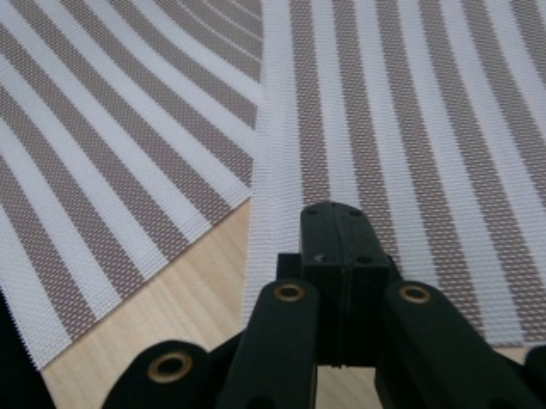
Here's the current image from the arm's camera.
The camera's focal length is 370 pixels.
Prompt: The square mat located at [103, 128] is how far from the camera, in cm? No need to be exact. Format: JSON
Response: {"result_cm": 20}

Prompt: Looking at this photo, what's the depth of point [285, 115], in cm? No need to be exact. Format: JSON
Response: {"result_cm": 18}

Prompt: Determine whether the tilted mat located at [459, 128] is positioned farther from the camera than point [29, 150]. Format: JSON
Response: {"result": false}

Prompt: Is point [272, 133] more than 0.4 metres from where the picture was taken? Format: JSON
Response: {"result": false}

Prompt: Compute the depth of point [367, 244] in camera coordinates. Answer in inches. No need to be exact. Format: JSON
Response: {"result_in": 3}

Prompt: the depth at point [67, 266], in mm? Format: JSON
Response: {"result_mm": 160}

